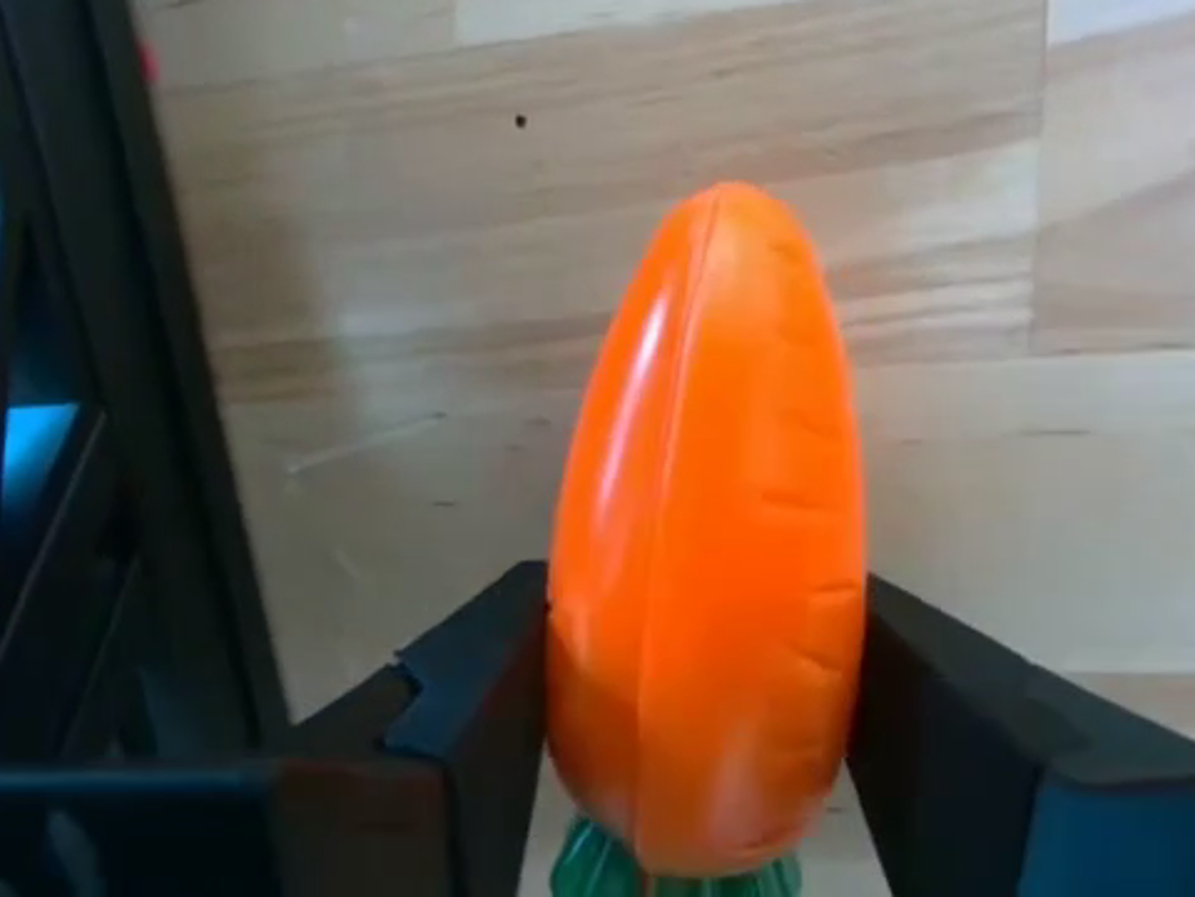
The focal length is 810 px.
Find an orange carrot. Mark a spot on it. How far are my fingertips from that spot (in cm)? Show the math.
Where the fingertips would meet: at (685, 595), depth ≈ 11.0 cm
Orange carrot: at (708, 522), depth ≈ 7.8 cm
Ahead = object depth - fingertip depth = 7.8 - 11.0 = -3.2 cm
Right of the fingertips ≈ -0.1 cm
Down from the fingertips ≈ -1.3 cm
Distance = √(ahead² + right² + down²) = √((-3.2)² + (-0.1)² + (-1.3)²) = 3.5 cm
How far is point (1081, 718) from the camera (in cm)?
6.4
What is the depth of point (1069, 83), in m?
0.084
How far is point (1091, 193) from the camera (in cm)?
8.8
